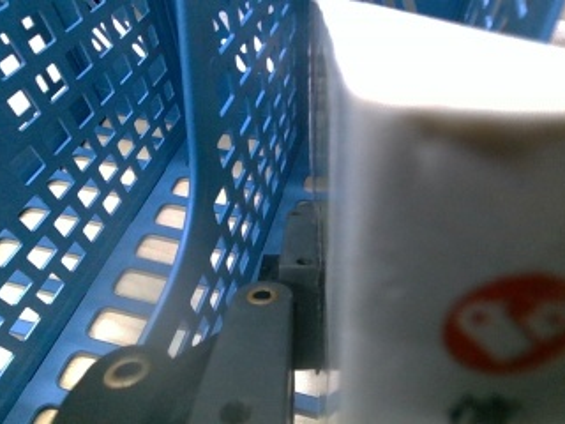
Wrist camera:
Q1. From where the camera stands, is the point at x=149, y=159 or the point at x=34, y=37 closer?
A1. The point at x=34, y=37.

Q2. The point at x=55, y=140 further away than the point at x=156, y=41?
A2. No.

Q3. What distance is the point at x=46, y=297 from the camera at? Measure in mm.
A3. 199 mm.

